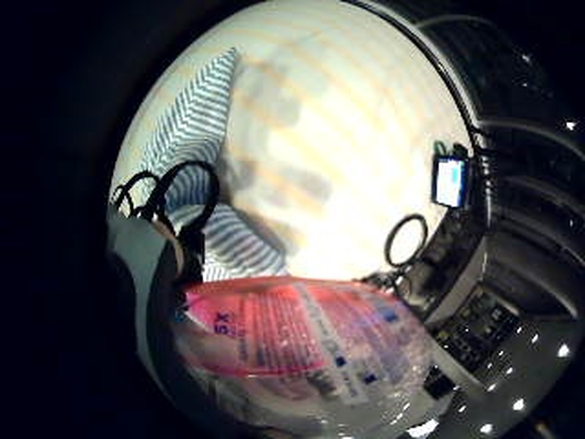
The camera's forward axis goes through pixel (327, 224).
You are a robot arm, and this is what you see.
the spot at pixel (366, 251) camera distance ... 0.305 m
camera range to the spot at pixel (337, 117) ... 0.186 m
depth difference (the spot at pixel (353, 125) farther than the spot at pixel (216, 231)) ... 0.065 m
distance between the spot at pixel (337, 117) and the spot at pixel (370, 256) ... 0.293 m
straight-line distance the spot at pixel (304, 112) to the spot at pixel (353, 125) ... 0.083 m
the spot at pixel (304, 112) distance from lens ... 0.169 m
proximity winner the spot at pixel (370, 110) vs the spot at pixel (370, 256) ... the spot at pixel (370, 110)
